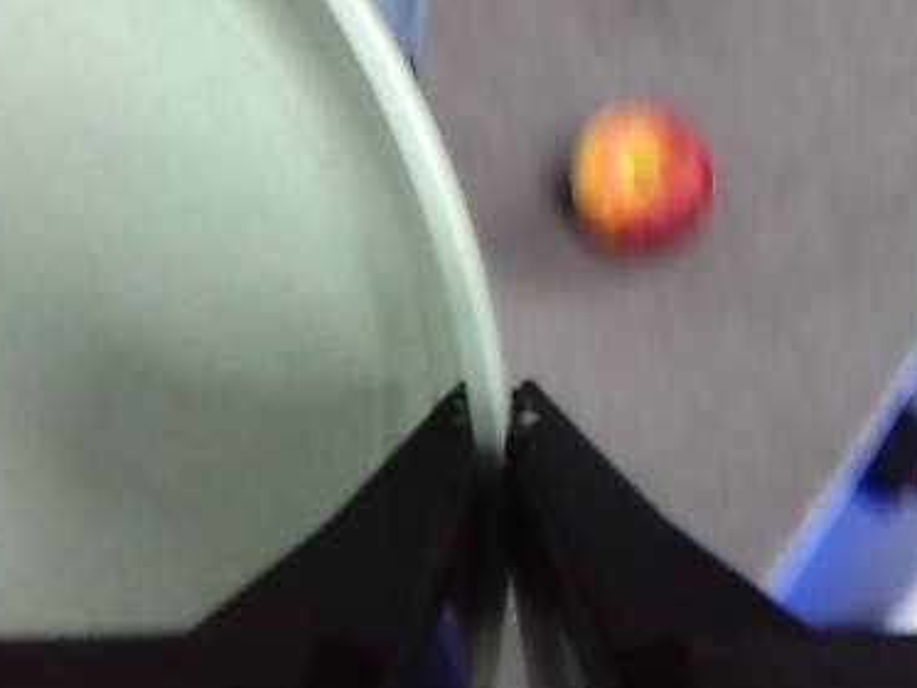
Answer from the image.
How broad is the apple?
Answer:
2.9 inches
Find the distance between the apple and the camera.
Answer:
23.2 inches
